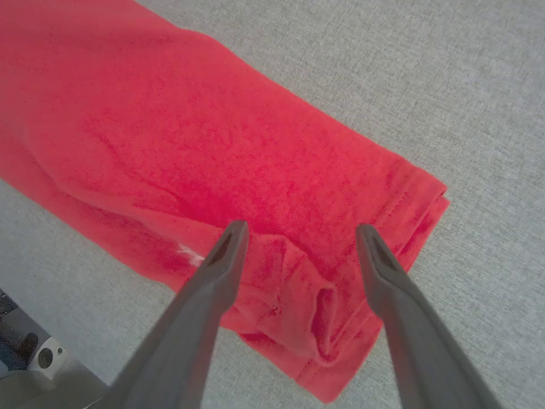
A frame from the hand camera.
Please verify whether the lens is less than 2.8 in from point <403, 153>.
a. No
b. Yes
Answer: a
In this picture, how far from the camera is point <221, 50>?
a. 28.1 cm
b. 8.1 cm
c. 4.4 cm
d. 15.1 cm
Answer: d
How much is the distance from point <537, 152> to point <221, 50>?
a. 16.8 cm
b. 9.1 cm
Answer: a
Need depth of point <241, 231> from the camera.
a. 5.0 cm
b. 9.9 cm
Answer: b
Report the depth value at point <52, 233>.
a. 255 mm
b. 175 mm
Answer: b
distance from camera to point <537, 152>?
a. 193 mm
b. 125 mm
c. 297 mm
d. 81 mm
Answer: b
